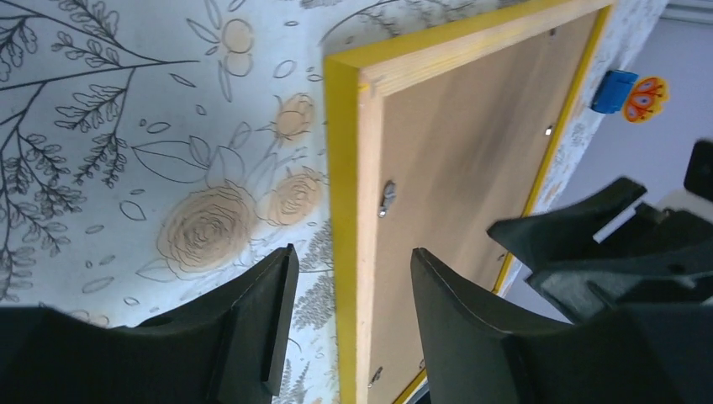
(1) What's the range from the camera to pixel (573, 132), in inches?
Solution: 20.6in or so.
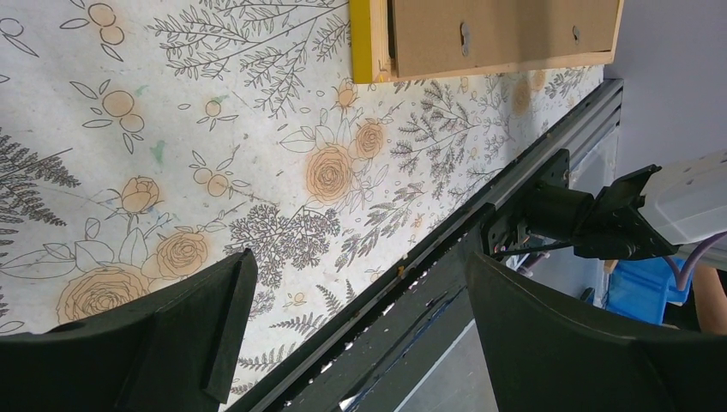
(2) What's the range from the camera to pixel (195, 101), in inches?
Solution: 7.5in or so.
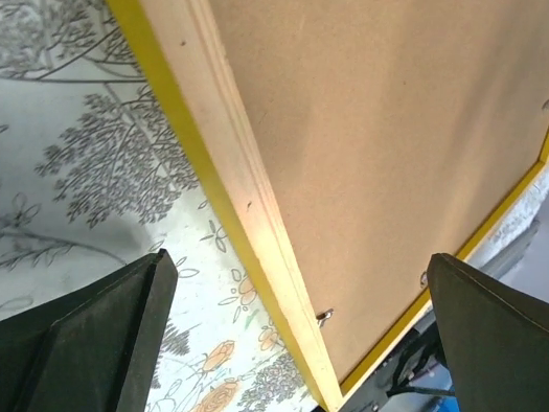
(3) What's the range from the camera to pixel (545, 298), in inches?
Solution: 30.4in or so.
